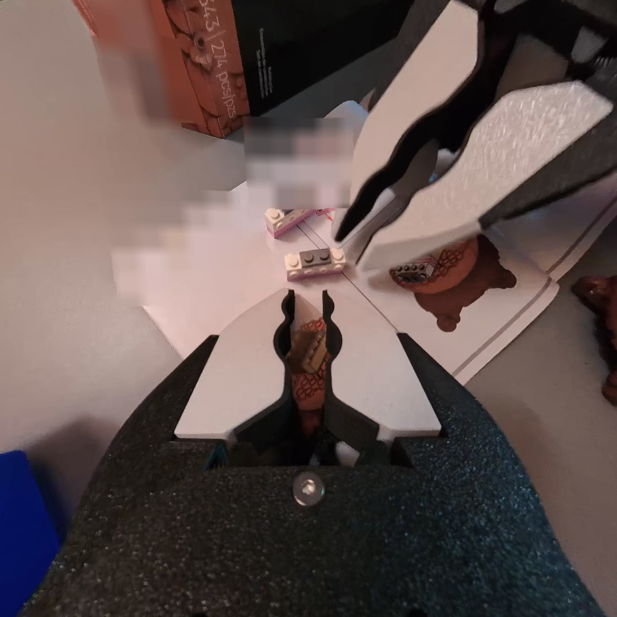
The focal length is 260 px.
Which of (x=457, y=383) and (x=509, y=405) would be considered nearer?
(x=457, y=383)

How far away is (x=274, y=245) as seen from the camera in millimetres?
155

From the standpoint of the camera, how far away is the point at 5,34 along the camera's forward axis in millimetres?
180

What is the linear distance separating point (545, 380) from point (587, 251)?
9.3 cm

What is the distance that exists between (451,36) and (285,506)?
151 mm

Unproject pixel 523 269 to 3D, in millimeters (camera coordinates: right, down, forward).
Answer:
(125, -23, 151)

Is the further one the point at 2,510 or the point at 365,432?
the point at 2,510

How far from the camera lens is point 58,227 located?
0.149 metres

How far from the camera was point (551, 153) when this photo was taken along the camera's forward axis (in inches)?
3.15

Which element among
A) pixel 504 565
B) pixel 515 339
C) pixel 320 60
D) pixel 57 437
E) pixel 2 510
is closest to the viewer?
pixel 504 565

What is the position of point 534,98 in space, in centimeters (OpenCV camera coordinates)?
(7.1, -6.6, 8.1)

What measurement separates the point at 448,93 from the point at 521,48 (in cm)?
3.1

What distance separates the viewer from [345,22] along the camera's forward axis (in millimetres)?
164

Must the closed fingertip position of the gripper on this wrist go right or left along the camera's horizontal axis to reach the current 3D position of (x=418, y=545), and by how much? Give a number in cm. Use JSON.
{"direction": "right", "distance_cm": 1.8}

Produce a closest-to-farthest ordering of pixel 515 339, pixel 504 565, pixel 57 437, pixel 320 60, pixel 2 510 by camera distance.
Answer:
pixel 504 565 < pixel 2 510 < pixel 57 437 < pixel 515 339 < pixel 320 60

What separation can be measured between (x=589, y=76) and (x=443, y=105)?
3.9 centimetres

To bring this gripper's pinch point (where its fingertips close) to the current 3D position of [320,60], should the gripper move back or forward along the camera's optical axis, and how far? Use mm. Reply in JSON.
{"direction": "forward", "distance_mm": 30}

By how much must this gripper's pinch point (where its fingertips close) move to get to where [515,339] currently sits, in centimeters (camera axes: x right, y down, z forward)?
(12.0, 2.7, 0.6)

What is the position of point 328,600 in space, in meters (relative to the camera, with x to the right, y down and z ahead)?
(0.003, 0.042, 0.038)

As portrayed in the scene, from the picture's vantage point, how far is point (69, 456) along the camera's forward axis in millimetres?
123

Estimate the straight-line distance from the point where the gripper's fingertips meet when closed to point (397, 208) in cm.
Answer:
7.9

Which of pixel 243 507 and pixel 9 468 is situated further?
pixel 9 468

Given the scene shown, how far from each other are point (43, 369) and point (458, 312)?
223 millimetres

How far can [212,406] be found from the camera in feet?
0.230

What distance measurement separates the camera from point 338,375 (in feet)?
0.256

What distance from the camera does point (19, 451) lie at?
0.112 metres
